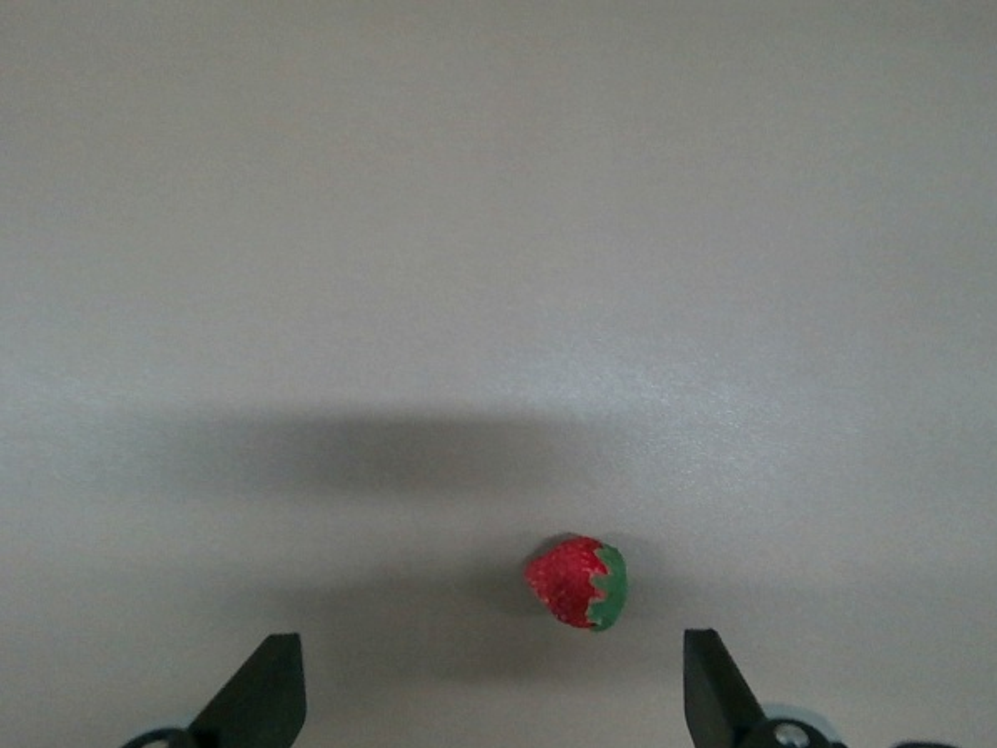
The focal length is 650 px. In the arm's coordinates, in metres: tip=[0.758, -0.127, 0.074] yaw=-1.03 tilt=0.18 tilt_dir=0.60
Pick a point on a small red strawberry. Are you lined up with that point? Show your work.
Small red strawberry: at (580, 580)
Where the gripper would land: (511, 573)
Gap right in the image ~ 0.025 m
Gap up in the image ~ 0.001 m
Image right, in the arm's axes = (cos(yaw), sin(yaw)) = (cos(-1.03), sin(-1.03)) = (0.515, -0.857)
Image up, in the arm's axes = (-sin(yaw), cos(yaw)) = (0.857, 0.515)
Move = gap right * image right + gap up * image up = 0.025 * (0.515, -0.857) + 0.001 * (0.857, 0.515) = (0.014, -0.021) m
New position = tip + move = (0.758, -0.127) + (0.014, -0.021) = (0.772, -0.148) m
Distance to move = sqrt(0.014**2 + (-0.021)**2) = 0.025 m
Lined up (within 0.02 m)? 0.025 >= 0.02, so no
